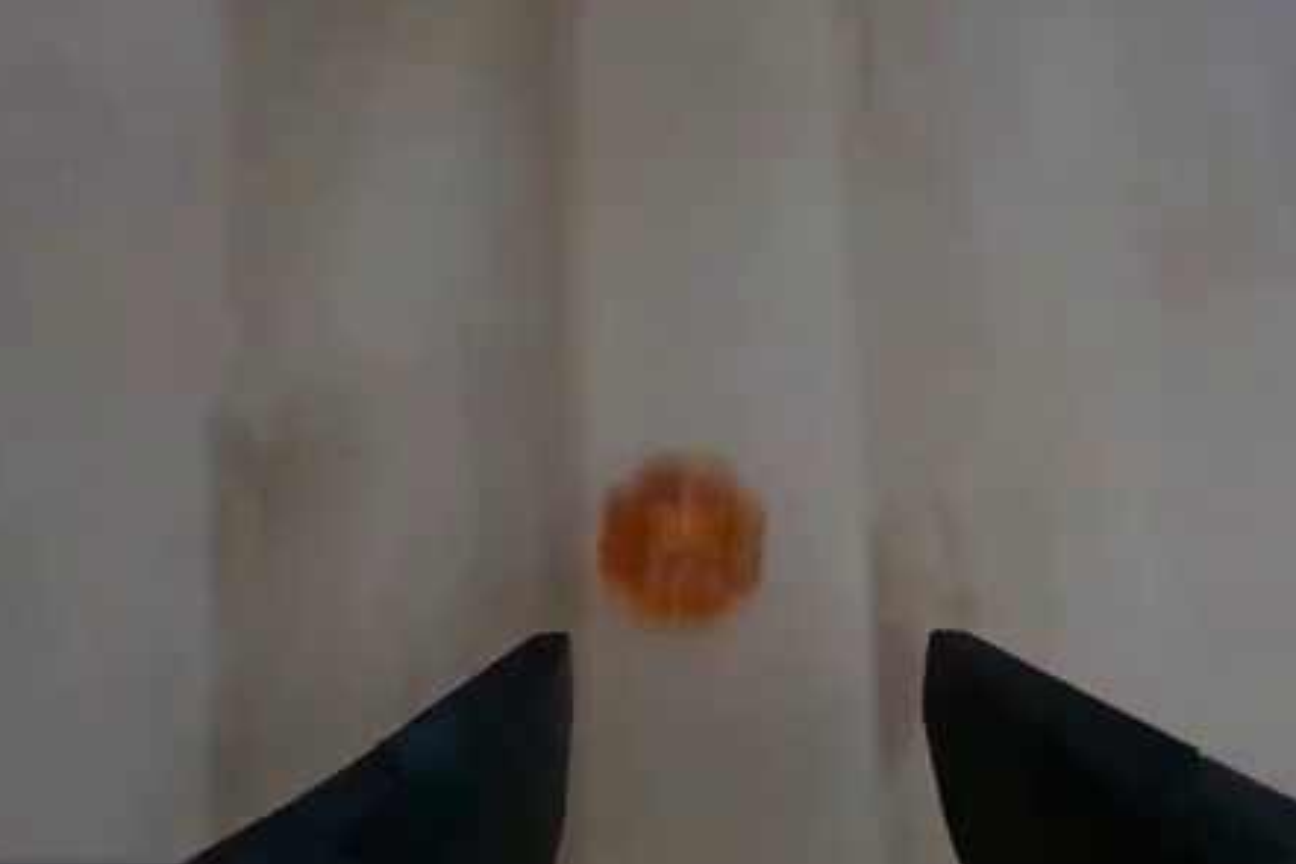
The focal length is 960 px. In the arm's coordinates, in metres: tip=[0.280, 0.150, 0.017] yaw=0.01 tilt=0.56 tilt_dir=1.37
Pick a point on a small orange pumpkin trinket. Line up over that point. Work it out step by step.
Small orange pumpkin trinket: at (680, 533)
Where the gripper would land: (706, 667)
Error right in the image ≈ -0.004 m
Error up in the image ≈ 0.018 m
Image right, in the arm's axes = (cos(yaw), sin(yaw)) = (cos(0.01), sin(0.01)) = (1.000, 0.010)
Image up, in the arm's axes = (-sin(yaw), cos(yaw)) = (-0.010, 1.000)
Move = error right × image right + error up × image up = -0.004 × (1.000, 0.010) + 0.018 × (-0.010, 1.000) = (-0.004, 0.018) m
New position = tip + move = (0.280, 0.150) + (-0.004, 0.018) = (0.276, 0.168) m
Distance to move = √((-0.004)² + 0.018²) = 0.018 m
Lined up before moving (within 0.02 m)? 0.018 < 0.02, so yes
